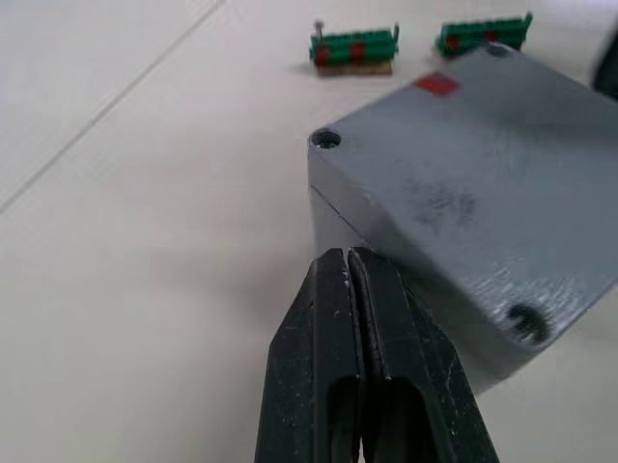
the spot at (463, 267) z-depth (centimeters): 7.7
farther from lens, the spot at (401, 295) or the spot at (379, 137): spot at (379, 137)
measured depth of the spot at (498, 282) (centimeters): 7.5
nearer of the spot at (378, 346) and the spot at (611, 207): spot at (378, 346)
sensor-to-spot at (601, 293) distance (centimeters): 7.6
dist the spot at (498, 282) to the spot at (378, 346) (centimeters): 3.1
